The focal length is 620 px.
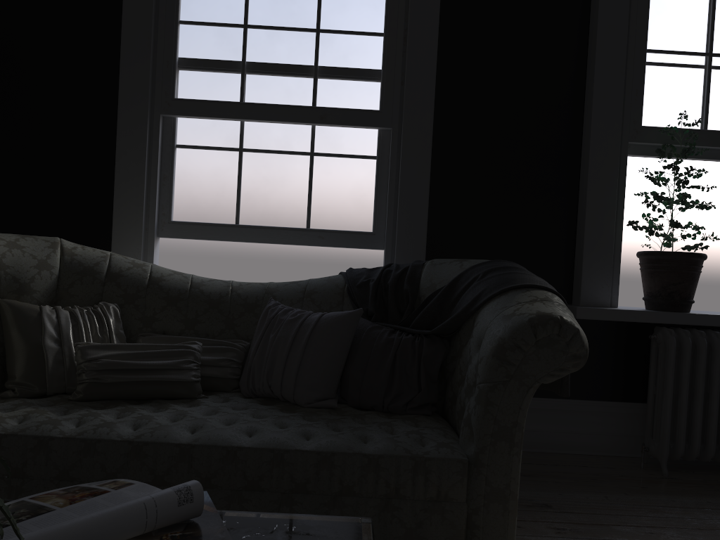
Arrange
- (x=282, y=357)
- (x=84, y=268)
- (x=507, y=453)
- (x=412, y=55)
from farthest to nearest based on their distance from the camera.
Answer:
(x=412, y=55), (x=84, y=268), (x=282, y=357), (x=507, y=453)

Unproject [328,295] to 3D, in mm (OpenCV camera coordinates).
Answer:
(-158, 67, 3143)

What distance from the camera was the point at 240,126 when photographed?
3.74 metres

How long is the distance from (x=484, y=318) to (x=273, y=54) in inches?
85.6

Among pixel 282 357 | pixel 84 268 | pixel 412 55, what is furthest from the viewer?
pixel 412 55

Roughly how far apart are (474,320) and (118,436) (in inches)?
56.5

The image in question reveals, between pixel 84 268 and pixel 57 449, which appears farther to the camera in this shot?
pixel 84 268

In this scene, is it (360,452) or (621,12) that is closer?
(360,452)

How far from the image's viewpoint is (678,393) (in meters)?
3.50

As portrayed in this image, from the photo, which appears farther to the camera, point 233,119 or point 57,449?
point 233,119

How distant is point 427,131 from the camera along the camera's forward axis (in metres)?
3.66

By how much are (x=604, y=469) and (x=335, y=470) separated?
6.76 ft

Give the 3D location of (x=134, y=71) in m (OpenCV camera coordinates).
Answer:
(-1.31, -1.23, 3.62)

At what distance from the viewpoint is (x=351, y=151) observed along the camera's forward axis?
3.76m

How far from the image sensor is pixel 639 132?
12.2 ft

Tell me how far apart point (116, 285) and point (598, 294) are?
8.82 feet

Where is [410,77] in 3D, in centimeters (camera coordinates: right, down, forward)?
(29, -120, 365)

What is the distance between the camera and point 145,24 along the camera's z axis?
362 cm

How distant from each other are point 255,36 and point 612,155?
7.29 feet

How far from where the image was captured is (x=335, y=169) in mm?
3764

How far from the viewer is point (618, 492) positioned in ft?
10.4

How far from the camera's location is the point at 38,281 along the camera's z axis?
2912 millimetres

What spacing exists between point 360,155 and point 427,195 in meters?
0.48
